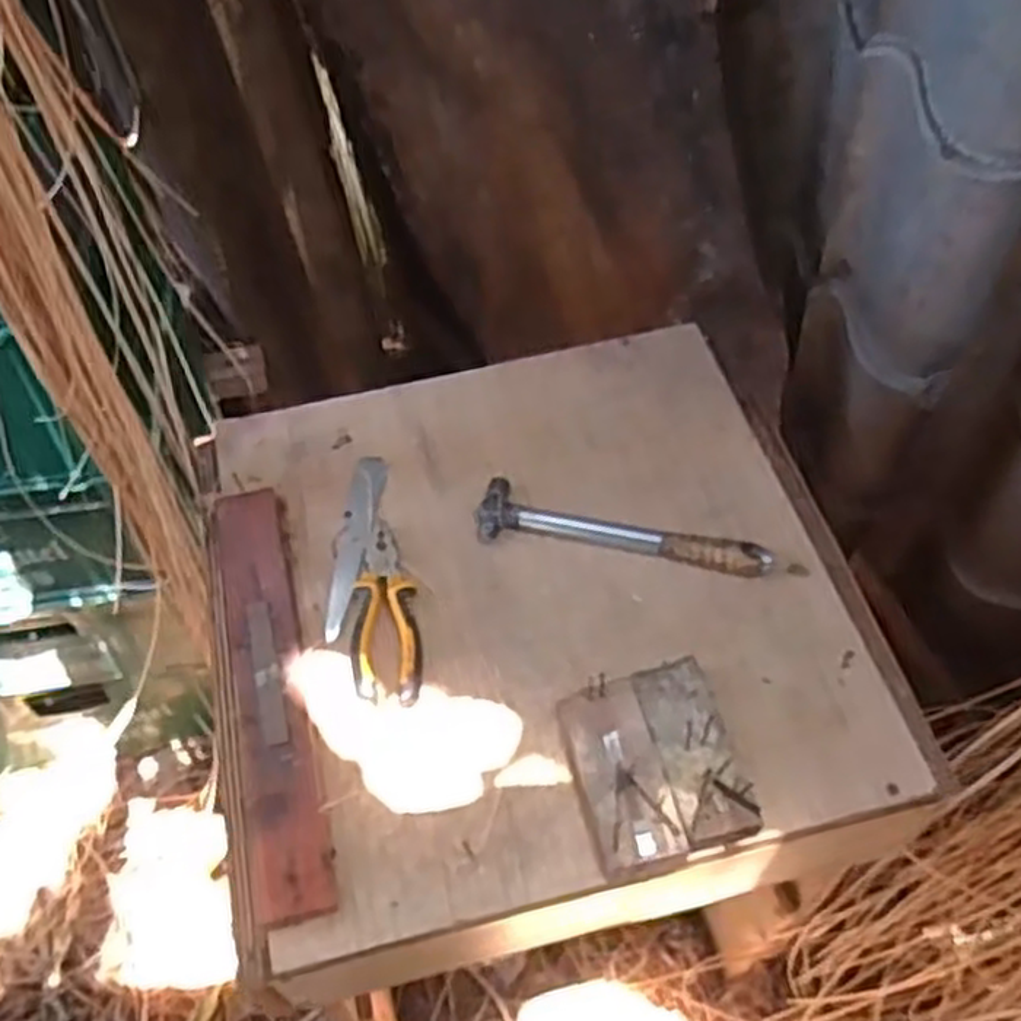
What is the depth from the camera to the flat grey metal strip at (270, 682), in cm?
71.4
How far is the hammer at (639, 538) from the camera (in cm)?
77.9
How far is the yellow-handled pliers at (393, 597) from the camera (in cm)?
74.6
